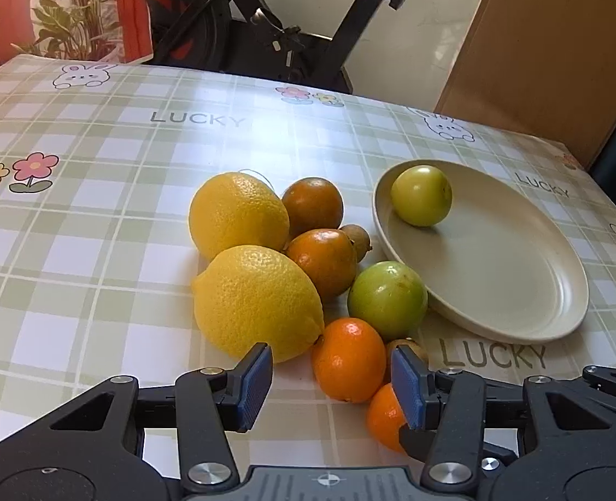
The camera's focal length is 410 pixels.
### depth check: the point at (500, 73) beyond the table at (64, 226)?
Yes

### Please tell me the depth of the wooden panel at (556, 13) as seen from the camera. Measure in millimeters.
Its depth is about 485 mm.

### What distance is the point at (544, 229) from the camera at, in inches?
Estimated at 13.0 in.

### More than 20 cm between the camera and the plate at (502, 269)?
Yes

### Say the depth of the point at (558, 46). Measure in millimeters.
517 mm.

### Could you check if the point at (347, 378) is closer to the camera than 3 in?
No

